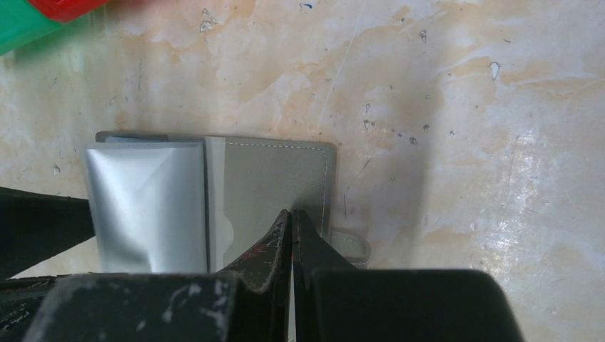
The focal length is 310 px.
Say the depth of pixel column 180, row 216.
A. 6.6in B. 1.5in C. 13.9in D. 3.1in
A.
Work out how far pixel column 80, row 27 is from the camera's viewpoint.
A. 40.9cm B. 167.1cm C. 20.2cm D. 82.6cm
C.
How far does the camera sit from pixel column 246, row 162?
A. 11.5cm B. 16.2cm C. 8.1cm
B.
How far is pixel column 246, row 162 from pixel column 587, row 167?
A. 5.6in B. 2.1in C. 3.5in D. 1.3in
A.
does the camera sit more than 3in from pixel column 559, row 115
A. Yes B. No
A.
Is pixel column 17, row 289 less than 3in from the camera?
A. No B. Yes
A.
